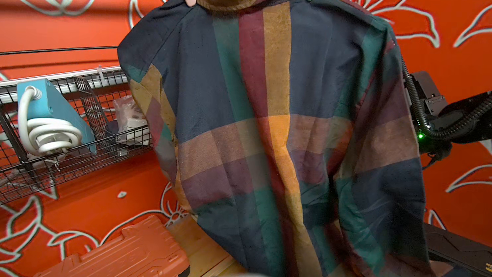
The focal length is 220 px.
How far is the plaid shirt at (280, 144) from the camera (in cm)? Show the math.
True size ≈ 35.1 cm
Edge pixels: (163, 170), (410, 116)
Size in pixels = √((410 - 163)² + (170 - 116)²) = 253 px
Depth = focal length × true size / size in pixels = 220 × 35.1 / 253 = 30.5 cm
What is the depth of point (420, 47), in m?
0.511
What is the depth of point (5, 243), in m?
0.419
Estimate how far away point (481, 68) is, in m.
0.452
